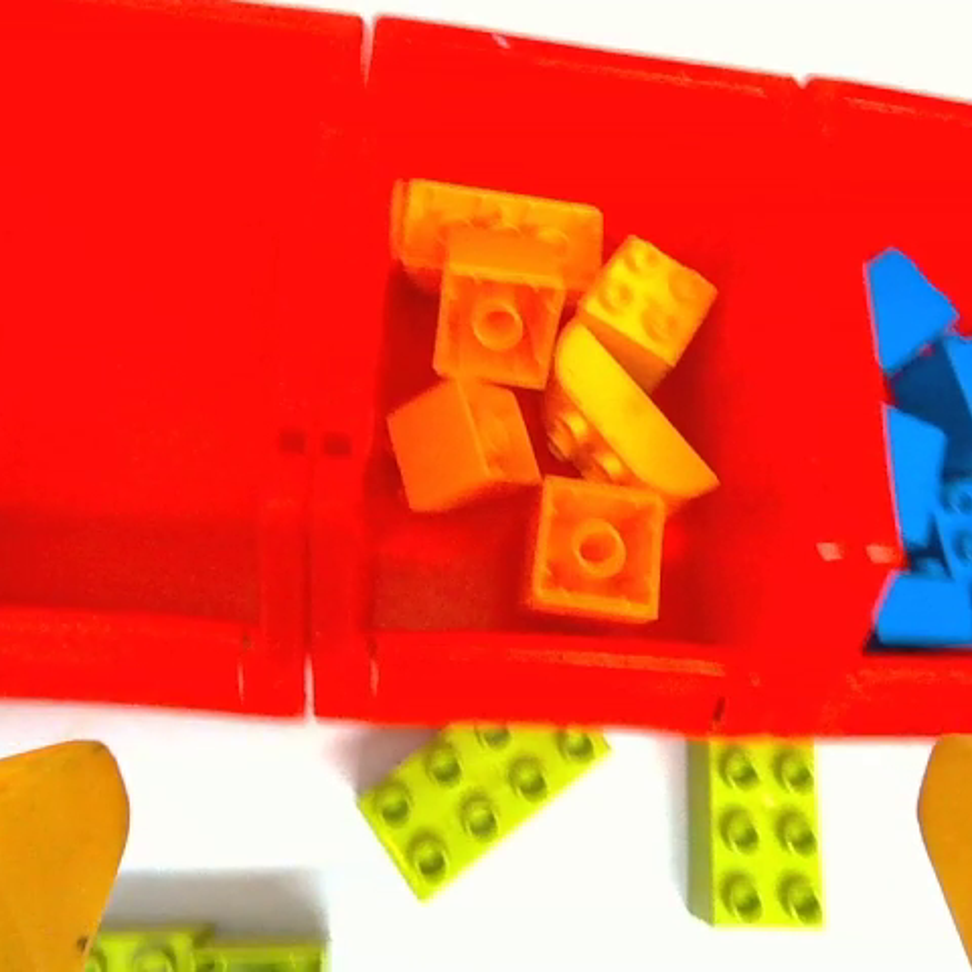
In the wrist cam, what up/down offset separates the end effector's pointing axis from the straight lime brick located at [756, 855]? A rough figure will do. Answer in a sentence.
Answer:
Aligning the fingers with the straight lime brick located at [756, 855], as seen in the wrist camera, takes a vertical move of 4 inches down.
Which horizontal and vertical shift centers the end effector on the red tray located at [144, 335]? A rough figure will do. Answer in a sentence.
Answer:
Aiming the tool tip at the red tray without moving forward requires 5 inches to the left and 0 inches up.
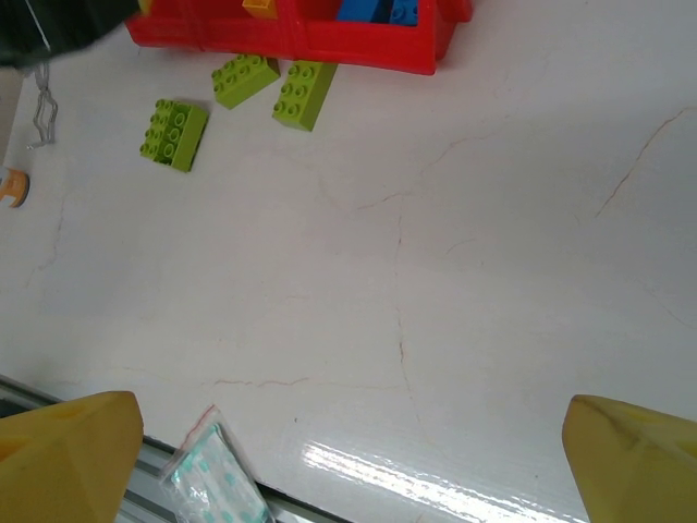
In the wrist cam, what up/down offset separates the end effector's pointing axis from the red tray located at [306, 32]? A rough figure will do. Answer in a sentence.
Answer:
Aligning the fingers with the red tray, as seen in the wrist camera, takes a vertical move of 3 inches up.
